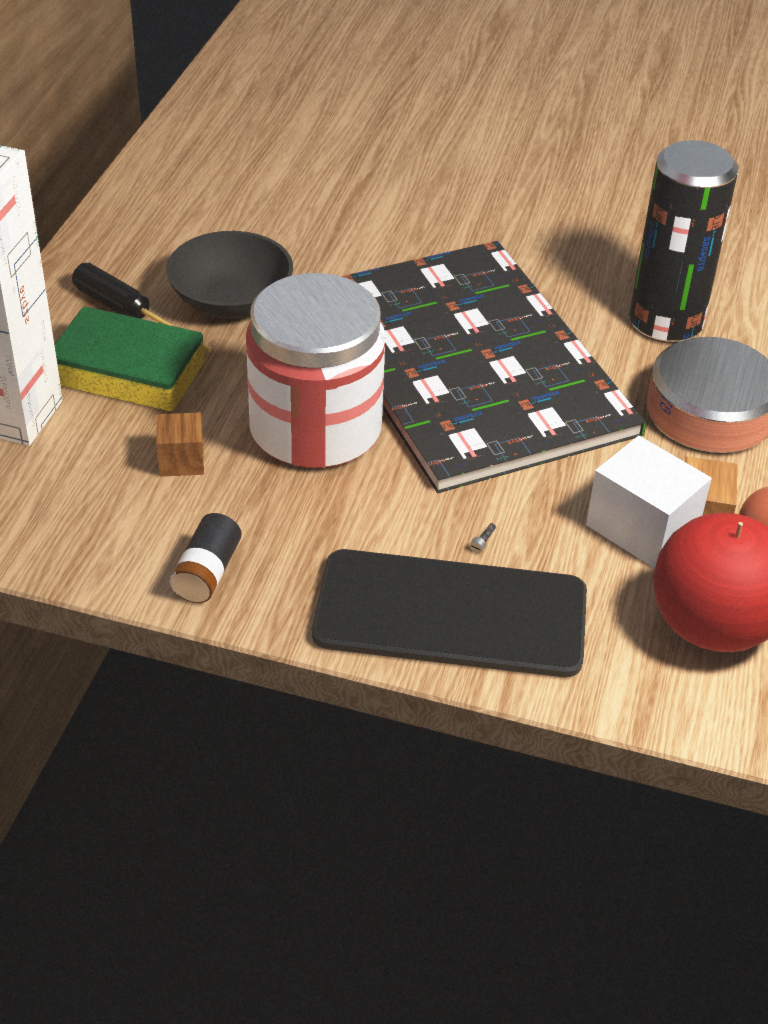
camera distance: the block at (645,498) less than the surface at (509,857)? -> Yes
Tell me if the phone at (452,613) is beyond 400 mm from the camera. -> Yes
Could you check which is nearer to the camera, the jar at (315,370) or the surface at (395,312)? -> The jar at (315,370)
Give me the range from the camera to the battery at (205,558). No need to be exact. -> Approximately 880 mm
